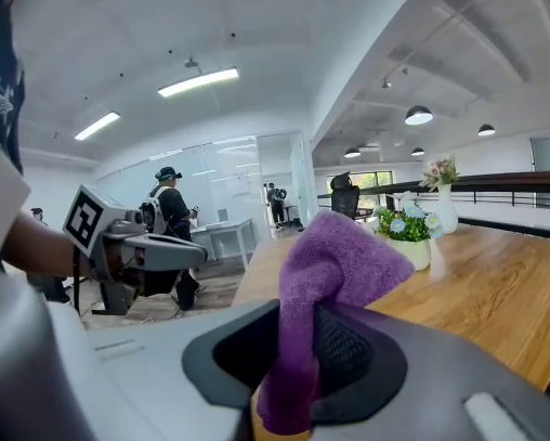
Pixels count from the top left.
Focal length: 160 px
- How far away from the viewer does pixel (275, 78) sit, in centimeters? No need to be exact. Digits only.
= 273
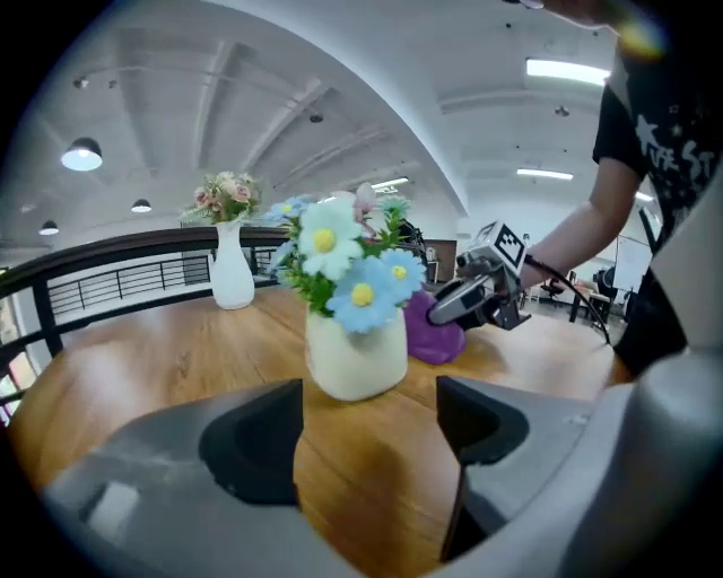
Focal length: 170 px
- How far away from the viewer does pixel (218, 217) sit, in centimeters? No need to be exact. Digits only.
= 28
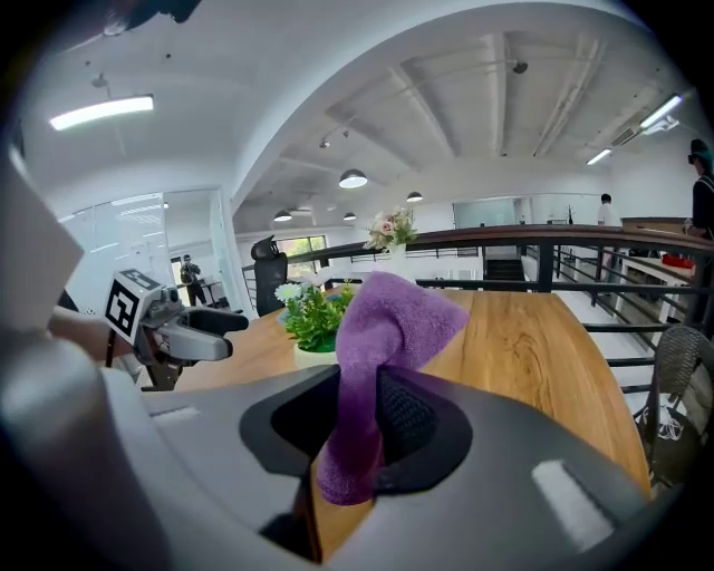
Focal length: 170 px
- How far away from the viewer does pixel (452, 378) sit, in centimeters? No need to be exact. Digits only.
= 24
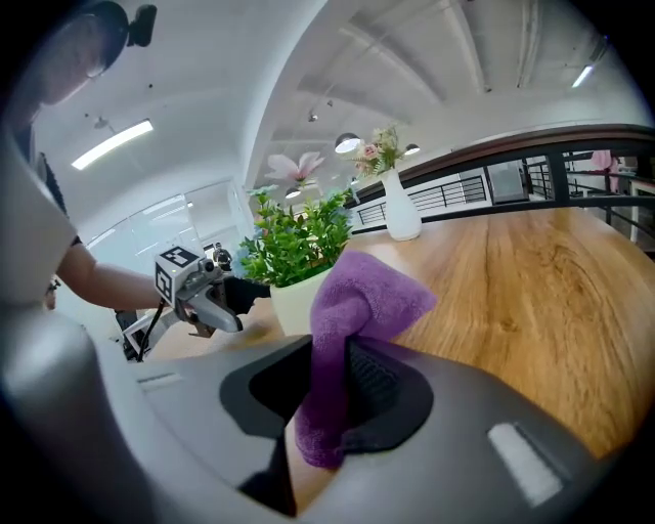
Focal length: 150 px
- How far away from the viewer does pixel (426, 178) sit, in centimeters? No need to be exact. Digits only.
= 54
